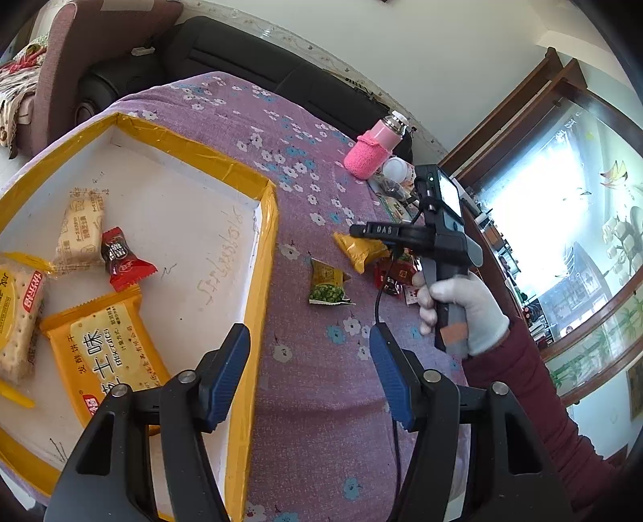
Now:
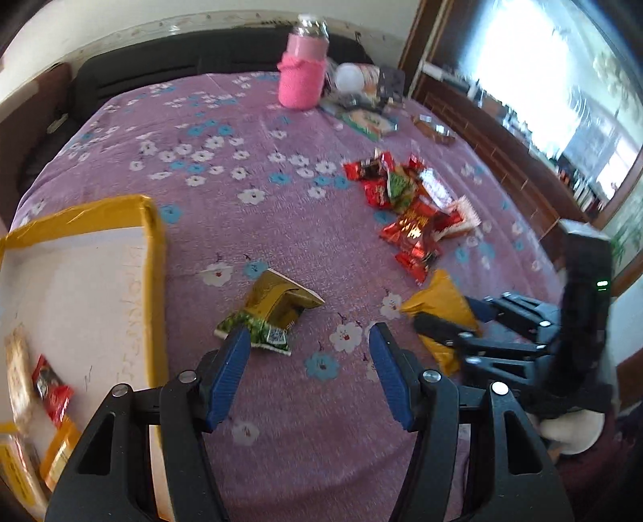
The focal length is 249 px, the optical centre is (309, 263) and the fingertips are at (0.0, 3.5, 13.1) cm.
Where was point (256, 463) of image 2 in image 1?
[284, 377]
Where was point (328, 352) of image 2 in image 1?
[340, 328]
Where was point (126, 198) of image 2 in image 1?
[255, 173]
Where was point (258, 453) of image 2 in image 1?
[286, 371]
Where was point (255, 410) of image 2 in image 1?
[293, 341]
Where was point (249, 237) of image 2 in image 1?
[312, 242]
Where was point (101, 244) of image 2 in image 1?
[209, 187]
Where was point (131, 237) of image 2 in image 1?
[237, 198]
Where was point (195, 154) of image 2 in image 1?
[286, 168]
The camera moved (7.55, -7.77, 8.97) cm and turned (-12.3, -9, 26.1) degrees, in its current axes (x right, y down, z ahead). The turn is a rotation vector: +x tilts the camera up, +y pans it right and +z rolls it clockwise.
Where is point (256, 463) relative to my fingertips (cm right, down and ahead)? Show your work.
In image 1: (284, 377)
Lens distortion: too large to triangulate
Depth by eye: about 11.3 cm
Right of the camera: about -3.3 cm
Down from the camera: about 12.3 cm
Offset = (right, down, depth) - fingertips = (-3.3, 12.3, 11.3) - (0.0, 3.5, 13.1) = (-3.3, 8.8, -1.8) cm
Between the fingers? no
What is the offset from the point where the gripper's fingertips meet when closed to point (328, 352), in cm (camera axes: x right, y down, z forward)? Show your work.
In image 1: (340, 328)
Lens distortion: small
Corrected for the turn = (340, 328) rotated by (12.3, 9, -26.1) degrees = (392, 247)
Parallax in y = 247 - 352 = -105 px
Pixels from centre = 247 - 263 = -16 px
Depth = (focal length * move down - pixels from centre * move ahead) / parallax = (249 * (-7.77) - (-16) * 8.97) / (-105) = (-1934.73 - (-143.52)) / (-105) = -1791.21 / (-105) = 17.1 cm
Right of the camera: about 1.4 cm
Down from the camera: about 6.4 cm
Offset = (right, down, depth) - fingertips = (1.4, 6.4, 17.1) - (0.0, 3.5, 13.1) = (1.4, 2.9, 4.0) cm
Between the fingers? no
